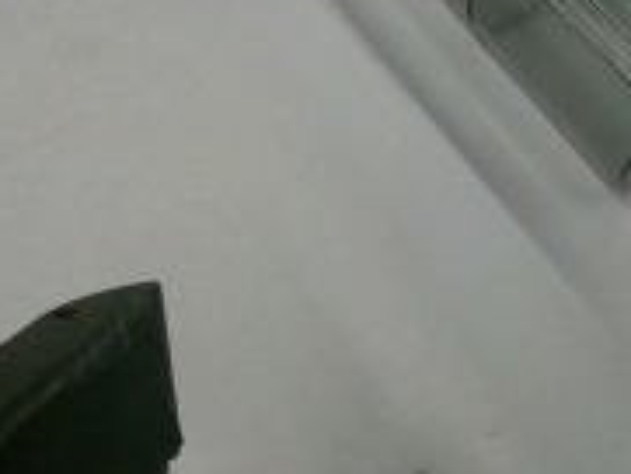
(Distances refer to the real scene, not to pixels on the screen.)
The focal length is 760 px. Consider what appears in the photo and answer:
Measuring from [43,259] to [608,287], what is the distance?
135mm

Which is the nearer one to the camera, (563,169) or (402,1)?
(563,169)

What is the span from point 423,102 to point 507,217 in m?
0.041

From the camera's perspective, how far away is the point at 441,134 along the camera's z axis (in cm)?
19.9

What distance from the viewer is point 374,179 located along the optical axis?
196 millimetres

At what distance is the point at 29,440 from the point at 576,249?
14.3cm

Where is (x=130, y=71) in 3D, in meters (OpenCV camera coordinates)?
(-0.048, -0.044, 0.219)

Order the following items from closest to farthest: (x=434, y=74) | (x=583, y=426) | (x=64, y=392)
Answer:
(x=64, y=392) < (x=583, y=426) < (x=434, y=74)

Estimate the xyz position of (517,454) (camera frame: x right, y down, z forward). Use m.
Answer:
(0.044, 0.048, 0.160)

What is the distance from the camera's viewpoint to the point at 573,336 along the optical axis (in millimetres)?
170

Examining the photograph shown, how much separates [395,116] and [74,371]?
0.469 ft

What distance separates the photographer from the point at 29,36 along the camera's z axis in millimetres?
228

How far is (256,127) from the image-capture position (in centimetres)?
20.7

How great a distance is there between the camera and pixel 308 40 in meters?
0.218

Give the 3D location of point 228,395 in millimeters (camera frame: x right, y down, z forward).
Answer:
(-19, 36, 176)

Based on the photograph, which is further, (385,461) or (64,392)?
(385,461)

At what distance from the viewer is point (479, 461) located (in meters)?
0.161

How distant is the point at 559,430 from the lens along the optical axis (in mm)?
162

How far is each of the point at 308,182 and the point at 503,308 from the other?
0.194 feet

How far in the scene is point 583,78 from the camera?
0.531 ft

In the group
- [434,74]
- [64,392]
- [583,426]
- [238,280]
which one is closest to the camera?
[64,392]

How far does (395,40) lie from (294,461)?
4.63 inches

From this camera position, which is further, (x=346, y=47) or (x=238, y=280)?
(x=346, y=47)
